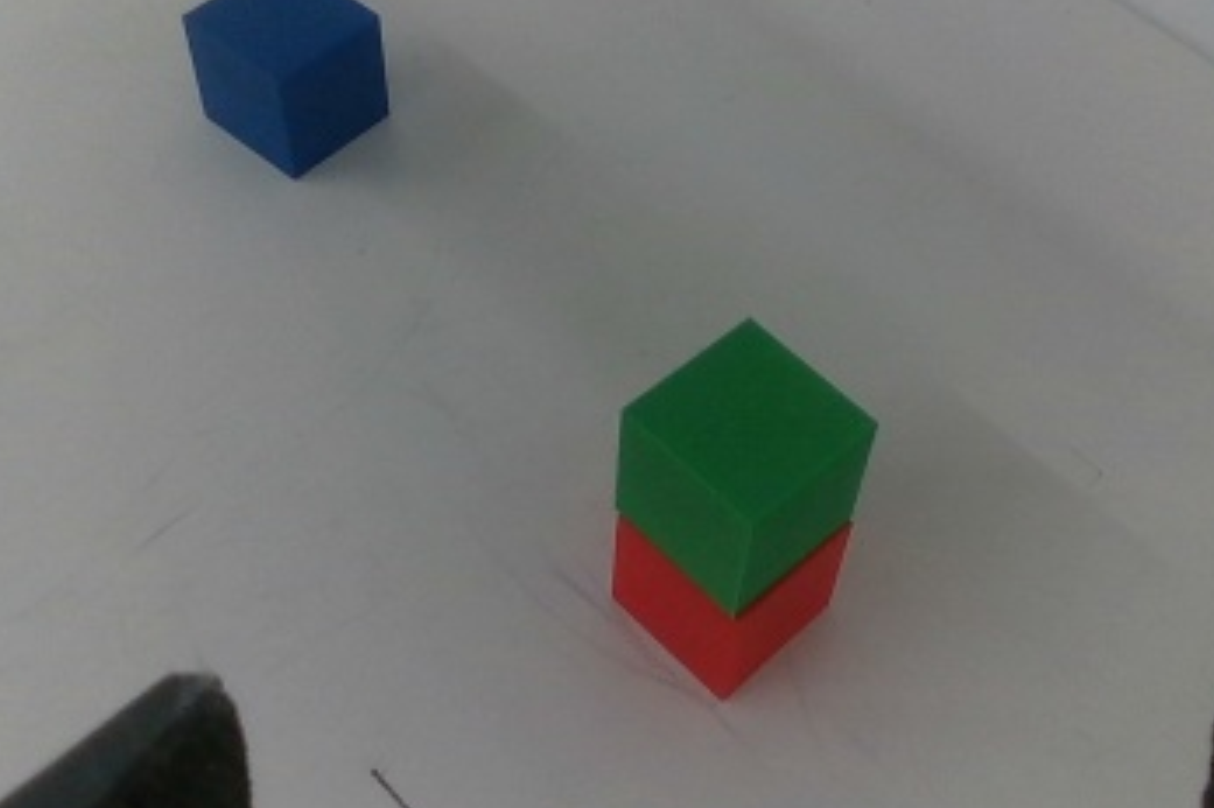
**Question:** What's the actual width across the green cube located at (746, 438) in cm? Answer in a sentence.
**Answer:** It's about 6.8 cm across.

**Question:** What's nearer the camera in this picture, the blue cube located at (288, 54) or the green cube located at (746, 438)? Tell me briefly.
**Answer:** Going with the green cube.

